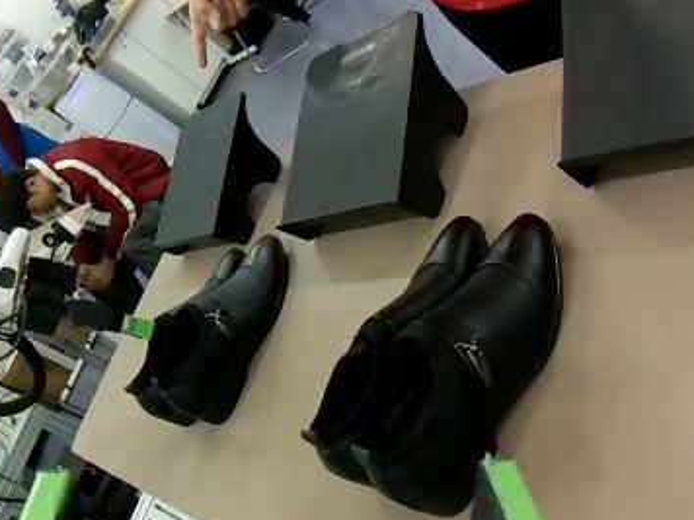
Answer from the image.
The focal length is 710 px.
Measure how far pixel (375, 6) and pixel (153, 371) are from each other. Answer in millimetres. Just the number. 3100
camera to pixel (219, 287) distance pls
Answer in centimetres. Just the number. 91
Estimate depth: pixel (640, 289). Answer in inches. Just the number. 21
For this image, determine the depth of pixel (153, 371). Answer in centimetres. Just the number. 85
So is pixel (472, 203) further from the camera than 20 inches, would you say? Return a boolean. true
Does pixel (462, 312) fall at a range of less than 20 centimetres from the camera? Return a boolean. false
